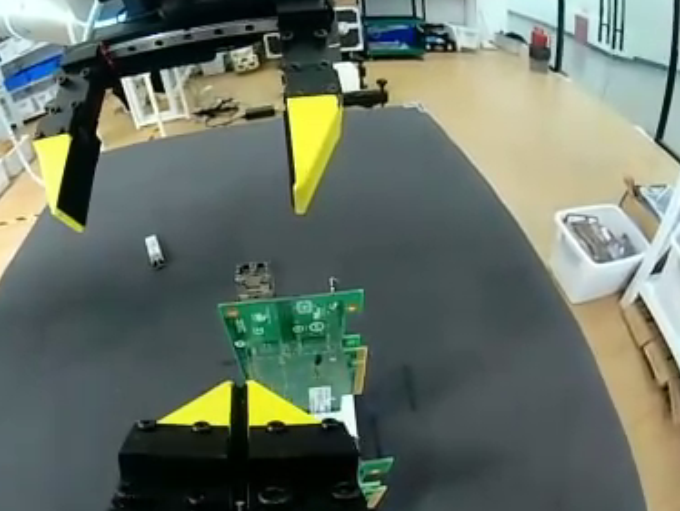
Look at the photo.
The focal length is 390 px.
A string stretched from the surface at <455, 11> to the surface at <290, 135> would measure 477.9 cm.
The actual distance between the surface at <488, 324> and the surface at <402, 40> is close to 395.4 cm.
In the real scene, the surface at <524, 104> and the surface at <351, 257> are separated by 288.2 cm, point to point.
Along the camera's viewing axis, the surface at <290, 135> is 13.5 cm out.
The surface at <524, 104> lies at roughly 259.1 cm from the camera.
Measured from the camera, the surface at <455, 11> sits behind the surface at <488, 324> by 341.0 cm.
